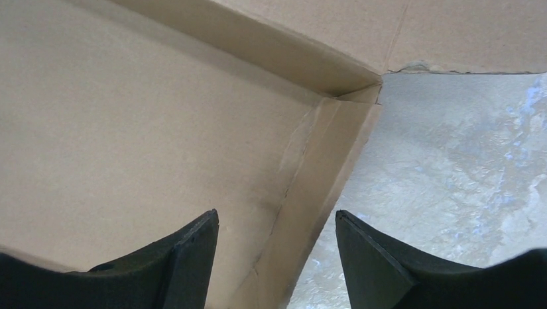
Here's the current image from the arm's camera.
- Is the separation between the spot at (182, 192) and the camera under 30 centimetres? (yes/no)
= Yes.
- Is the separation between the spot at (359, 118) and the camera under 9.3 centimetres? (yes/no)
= No.
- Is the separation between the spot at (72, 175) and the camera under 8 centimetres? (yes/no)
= No.
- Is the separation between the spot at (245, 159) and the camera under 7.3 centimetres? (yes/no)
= No.
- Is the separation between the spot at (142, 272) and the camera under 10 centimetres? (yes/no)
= Yes.
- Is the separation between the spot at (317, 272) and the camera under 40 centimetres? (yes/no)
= Yes.
